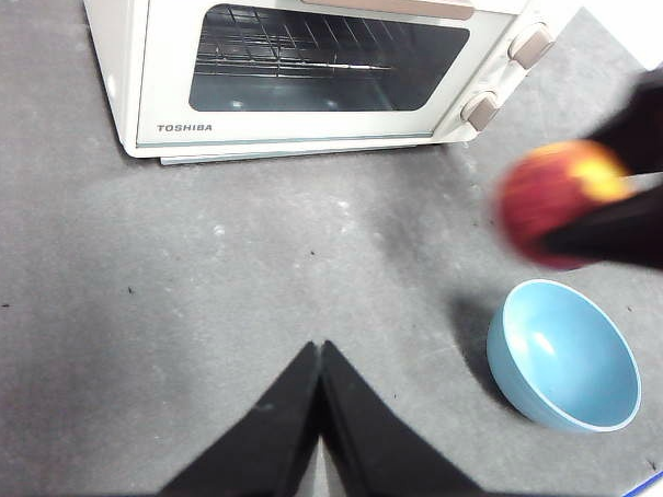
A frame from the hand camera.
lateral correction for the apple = right
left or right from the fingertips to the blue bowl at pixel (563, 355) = right
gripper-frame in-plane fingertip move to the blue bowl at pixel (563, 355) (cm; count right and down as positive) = (20.6, 17.5)
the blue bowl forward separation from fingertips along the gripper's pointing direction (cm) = 25.9
